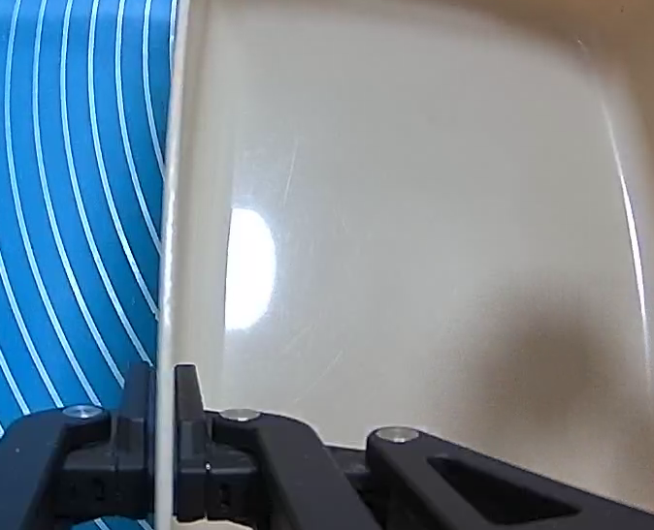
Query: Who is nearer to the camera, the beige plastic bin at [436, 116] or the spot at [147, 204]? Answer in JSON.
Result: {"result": "spot at [147, 204]"}
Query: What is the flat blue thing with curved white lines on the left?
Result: It looks like a blue mat or patterned surface.
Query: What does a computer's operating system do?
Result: It manages the computer's hardware and lets other programs run.
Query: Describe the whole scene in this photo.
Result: A glossy beige container fills most of the view, with a bright reflection and a soft shadow on its inside. To its left is a blue surface patterned with curved white lines. Black gripper fingers reach in from the bottom, on either side of the container's edge.
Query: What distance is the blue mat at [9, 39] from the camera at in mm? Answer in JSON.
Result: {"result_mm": 234}
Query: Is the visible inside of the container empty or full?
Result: Empty
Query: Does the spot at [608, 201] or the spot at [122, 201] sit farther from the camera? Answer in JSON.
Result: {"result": "spot at [608, 201]"}
